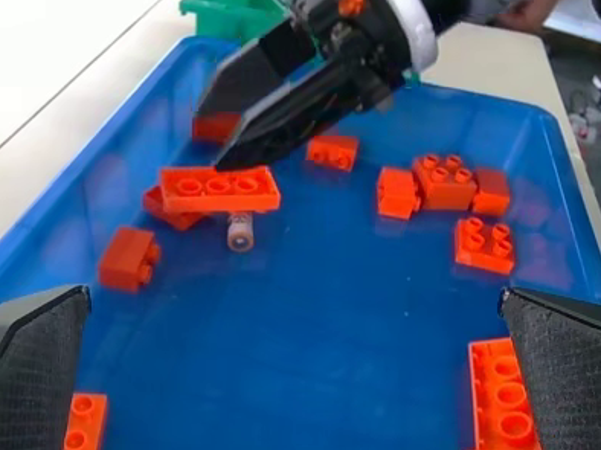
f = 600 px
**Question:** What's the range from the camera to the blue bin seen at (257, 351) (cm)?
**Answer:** 25.7 centimetres

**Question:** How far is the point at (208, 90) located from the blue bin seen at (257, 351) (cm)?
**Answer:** 15.3 centimetres

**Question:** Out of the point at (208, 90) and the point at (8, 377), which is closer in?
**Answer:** the point at (8, 377)

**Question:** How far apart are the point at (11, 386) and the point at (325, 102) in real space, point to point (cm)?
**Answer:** 21.9 centimetres

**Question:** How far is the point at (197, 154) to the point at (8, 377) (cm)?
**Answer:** 30.8 centimetres

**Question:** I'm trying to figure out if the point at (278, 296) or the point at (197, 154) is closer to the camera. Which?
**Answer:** the point at (278, 296)

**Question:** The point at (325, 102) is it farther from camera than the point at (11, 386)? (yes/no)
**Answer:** yes

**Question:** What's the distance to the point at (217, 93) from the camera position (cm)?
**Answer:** 33.1 centimetres

